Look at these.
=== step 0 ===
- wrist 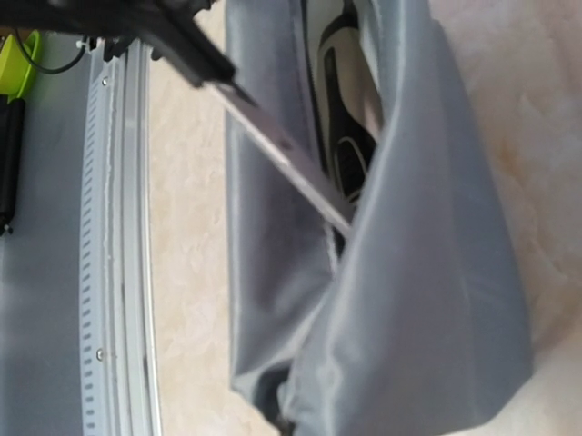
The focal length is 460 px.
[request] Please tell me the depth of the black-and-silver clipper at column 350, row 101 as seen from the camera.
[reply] Estimated at 148 mm.
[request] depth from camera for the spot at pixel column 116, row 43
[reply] Its depth is about 450 mm.
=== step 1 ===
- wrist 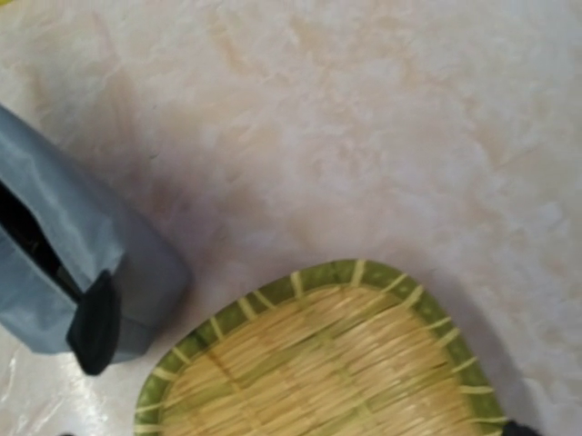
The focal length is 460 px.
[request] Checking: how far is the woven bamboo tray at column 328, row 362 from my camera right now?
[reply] Roughly 236 mm.
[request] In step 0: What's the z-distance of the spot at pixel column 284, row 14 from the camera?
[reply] 144 mm from the camera.
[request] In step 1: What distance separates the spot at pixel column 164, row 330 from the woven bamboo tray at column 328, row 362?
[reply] The distance is about 96 mm.
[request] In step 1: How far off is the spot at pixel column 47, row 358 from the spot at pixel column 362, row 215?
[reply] Estimated: 209 mm.
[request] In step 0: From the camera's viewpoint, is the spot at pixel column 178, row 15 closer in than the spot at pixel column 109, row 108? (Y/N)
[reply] Y.
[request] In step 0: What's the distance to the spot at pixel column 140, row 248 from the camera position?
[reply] Looks like 348 mm.
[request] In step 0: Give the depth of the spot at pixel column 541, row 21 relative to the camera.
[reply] The camera is 160 mm from the spot at pixel column 541, row 21.
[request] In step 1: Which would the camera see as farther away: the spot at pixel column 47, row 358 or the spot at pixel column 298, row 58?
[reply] I'd go with the spot at pixel column 298, row 58.
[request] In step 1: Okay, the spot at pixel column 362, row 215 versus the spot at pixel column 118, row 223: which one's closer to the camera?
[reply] Should be the spot at pixel column 118, row 223.
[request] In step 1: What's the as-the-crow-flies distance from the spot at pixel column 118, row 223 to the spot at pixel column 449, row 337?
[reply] Around 159 mm, point to point.
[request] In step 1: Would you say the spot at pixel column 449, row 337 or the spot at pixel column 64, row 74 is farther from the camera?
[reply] The spot at pixel column 64, row 74 is further away.
